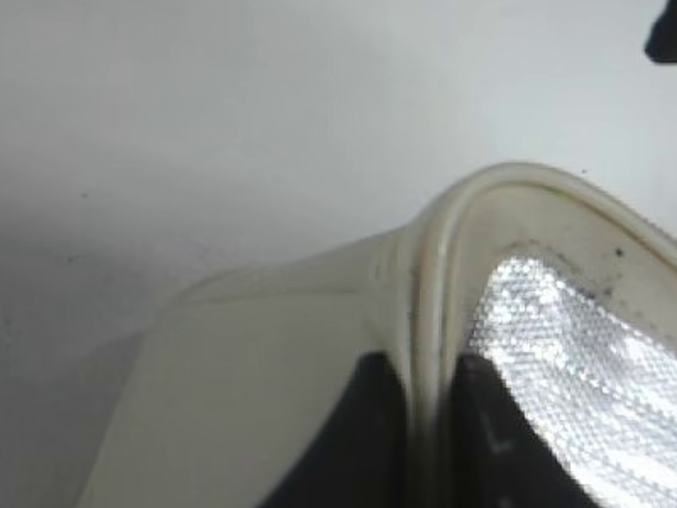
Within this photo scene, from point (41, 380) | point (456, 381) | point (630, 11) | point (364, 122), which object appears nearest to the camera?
point (456, 381)

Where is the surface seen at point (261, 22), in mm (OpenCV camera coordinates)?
(-28, -85, 303)

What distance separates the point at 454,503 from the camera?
9.9 centimetres

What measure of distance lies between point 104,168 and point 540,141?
0.538ft

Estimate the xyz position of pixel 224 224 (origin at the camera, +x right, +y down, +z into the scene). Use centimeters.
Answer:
(-3.8, -1.0, 27.9)

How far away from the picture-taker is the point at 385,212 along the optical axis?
296 mm

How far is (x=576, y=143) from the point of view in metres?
0.329

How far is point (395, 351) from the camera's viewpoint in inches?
4.54

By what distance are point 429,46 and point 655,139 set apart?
106mm

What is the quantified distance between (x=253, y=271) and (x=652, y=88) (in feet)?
0.643

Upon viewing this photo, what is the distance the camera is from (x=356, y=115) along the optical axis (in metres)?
0.304

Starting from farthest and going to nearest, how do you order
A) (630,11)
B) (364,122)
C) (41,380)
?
1. (630,11)
2. (364,122)
3. (41,380)

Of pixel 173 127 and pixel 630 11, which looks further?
pixel 630 11

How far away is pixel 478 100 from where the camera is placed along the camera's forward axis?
321mm

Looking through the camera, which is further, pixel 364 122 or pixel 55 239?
pixel 364 122

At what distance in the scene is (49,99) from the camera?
0.274 metres

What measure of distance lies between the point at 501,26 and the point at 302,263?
13.9 centimetres

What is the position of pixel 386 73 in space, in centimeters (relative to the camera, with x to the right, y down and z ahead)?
(1.8, -6.9, 31.2)

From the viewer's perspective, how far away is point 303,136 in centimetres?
29.6

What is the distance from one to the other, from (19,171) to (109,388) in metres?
0.072

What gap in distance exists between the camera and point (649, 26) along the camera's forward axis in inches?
14.11

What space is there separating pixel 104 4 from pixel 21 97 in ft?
0.144

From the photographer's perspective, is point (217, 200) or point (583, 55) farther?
point (583, 55)
